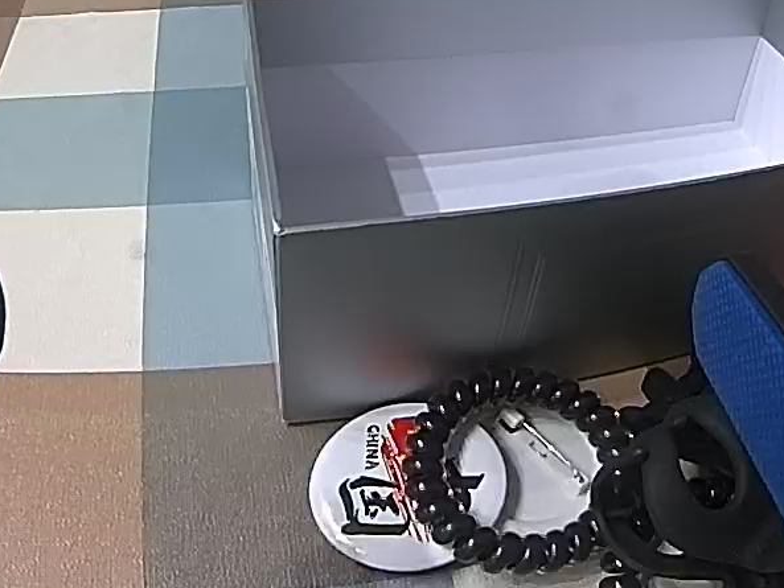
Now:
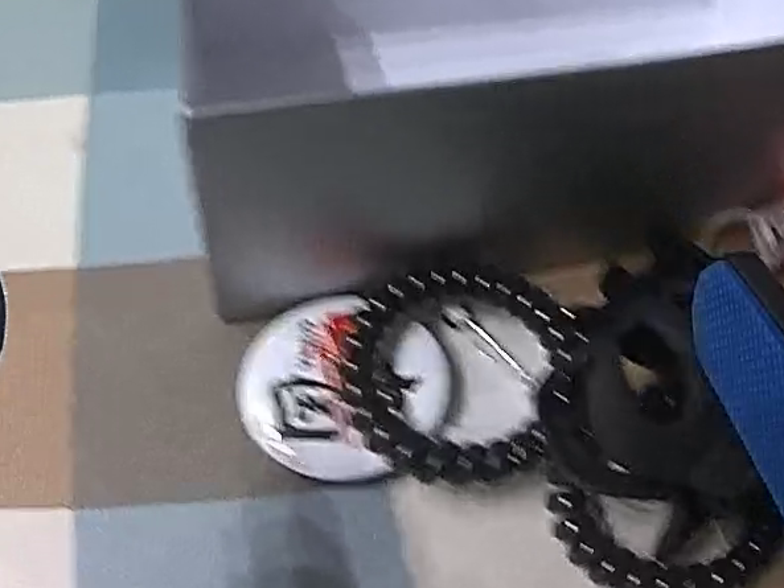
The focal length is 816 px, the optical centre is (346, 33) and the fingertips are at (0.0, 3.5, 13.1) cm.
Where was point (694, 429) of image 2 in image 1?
[743, 511]
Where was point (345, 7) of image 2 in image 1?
[398, 128]
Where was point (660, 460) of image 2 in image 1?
[711, 543]
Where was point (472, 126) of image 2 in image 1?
[524, 244]
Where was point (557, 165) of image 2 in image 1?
[604, 279]
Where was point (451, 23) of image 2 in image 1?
[497, 144]
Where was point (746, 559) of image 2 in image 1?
out of view
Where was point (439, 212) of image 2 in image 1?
[495, 323]
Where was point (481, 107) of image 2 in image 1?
[533, 227]
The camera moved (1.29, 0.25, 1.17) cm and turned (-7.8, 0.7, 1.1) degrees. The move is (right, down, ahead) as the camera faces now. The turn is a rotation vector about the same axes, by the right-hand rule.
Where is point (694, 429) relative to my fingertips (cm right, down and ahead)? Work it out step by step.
Match in image 1: (743, 511)
Lens distortion: too large to triangulate
Depth by eye: about 13.0 cm
Right of the camera: about 6.5 cm
Down from the camera: about 7.4 cm
From the fingertips = (right, down, depth) - fingertips = (6.5, 7.4, 13.0) - (0.0, 3.5, 13.1) = (6.5, 3.9, -0.1) cm
Would the fingertips close on that exact spot? no
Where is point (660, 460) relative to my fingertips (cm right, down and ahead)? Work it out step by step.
Match in image 1: (711, 543)
Lens distortion: too large to triangulate
Depth by eye: about 12.6 cm
Right of the camera: about 5.7 cm
Down from the camera: about 7.8 cm
From the fingertips = (right, down, depth) - fingertips = (5.7, 7.8, 12.6) - (0.0, 3.5, 13.1) = (5.7, 4.3, -0.5) cm
Would the fingertips close on that exact spot? no
